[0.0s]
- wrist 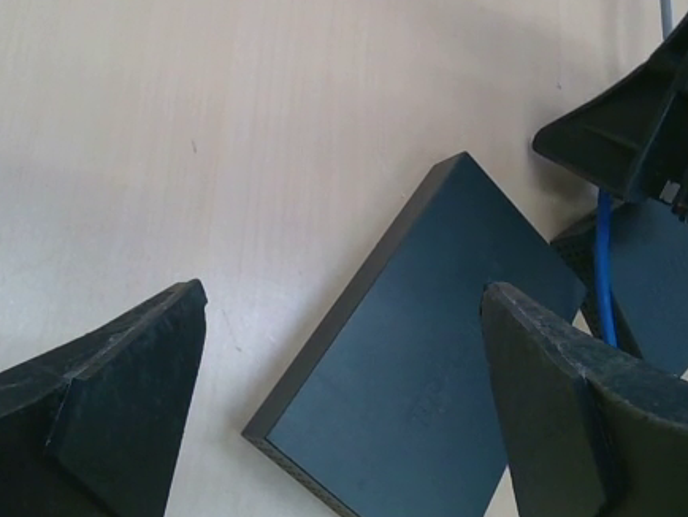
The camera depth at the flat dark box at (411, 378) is 25 cm.
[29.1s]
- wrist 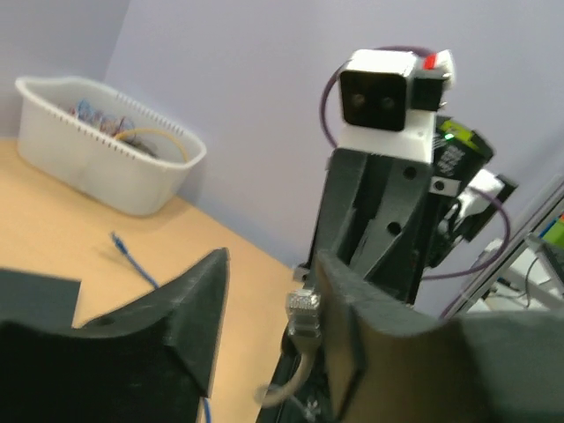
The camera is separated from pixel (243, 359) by 54 cm.
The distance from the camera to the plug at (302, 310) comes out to 14 cm.
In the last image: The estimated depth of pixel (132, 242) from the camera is 64 cm.
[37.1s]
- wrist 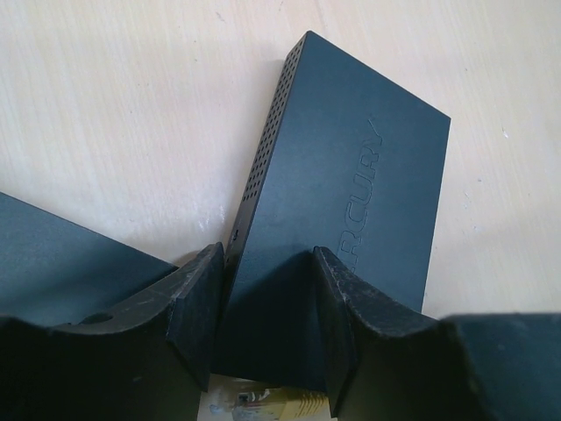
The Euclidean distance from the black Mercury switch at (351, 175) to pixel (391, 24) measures 14 cm.
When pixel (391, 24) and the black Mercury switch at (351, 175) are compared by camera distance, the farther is pixel (391, 24).
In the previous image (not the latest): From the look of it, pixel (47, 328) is 39 cm from the camera.
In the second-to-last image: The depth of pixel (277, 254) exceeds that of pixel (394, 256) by 72 cm.
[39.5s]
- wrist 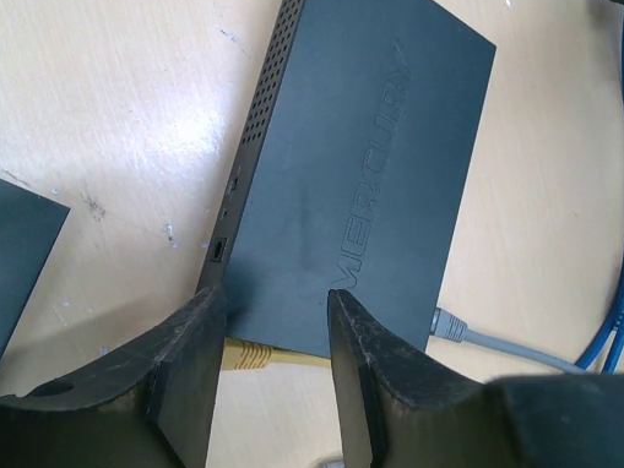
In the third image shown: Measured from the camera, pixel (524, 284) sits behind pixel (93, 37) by 10 cm.
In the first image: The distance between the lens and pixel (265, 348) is 25 cm.
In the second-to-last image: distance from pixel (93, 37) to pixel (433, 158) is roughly 17 cm
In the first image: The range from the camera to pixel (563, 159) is 31 cm.
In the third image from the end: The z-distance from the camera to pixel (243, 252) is 82 cm.
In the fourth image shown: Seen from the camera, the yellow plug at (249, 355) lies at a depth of 18 cm.
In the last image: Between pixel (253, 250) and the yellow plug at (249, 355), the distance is 4 cm.
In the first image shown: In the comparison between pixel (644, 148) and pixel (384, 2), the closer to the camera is pixel (644, 148).
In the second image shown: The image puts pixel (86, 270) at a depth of 53 cm.
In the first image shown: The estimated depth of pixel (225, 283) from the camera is 24 cm.
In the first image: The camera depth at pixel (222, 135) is 25 cm.
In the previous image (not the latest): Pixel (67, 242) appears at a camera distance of 12 cm.
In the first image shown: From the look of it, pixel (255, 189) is 26 cm from the camera.
